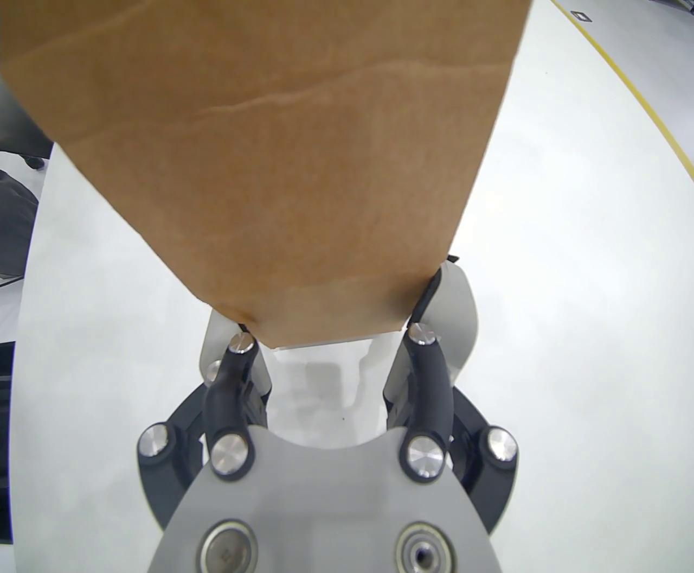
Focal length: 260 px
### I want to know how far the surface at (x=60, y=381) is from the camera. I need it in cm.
17.1cm

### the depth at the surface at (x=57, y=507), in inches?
5.8in

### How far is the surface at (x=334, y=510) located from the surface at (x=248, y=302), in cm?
6.2cm

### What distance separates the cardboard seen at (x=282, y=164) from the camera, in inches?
1.9in

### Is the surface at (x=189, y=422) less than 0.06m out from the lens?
no

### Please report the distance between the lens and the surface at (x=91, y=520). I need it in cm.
14.6cm

